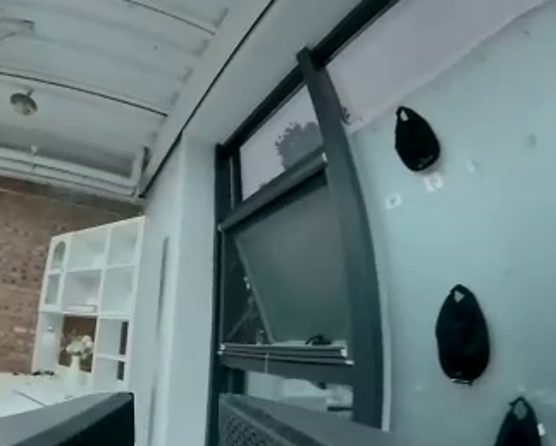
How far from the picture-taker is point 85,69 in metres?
1.41

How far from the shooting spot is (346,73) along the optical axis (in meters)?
1.32

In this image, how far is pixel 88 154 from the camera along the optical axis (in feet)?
6.98

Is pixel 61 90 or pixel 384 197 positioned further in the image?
pixel 61 90

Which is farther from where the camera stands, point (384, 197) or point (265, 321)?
point (265, 321)

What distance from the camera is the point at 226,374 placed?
52.63 inches

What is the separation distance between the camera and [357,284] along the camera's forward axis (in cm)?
88.2

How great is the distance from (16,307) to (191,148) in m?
1.97

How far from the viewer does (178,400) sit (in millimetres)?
1119

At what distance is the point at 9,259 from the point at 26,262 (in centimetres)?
16.3

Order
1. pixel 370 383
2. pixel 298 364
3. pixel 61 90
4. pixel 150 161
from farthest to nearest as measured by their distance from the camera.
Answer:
pixel 150 161 > pixel 61 90 > pixel 298 364 > pixel 370 383

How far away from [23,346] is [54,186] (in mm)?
1581

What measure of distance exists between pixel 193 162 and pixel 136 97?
2.373 feet

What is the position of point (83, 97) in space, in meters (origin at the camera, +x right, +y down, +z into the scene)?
(-1.390, -1.066, 1.587)

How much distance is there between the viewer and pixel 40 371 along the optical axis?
1133mm

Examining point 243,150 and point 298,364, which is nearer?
point 298,364

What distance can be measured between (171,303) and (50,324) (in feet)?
3.68

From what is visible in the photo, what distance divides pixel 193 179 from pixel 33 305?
68.00 inches

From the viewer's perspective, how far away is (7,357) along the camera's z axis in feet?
3.66

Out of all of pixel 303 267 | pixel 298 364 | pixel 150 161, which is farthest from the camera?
pixel 150 161

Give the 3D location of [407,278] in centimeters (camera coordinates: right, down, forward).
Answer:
(42.8, 16.4, 87.8)

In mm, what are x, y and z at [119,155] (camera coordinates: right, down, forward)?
(-1499, -732, 2258)

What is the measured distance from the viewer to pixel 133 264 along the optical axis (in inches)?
53.83
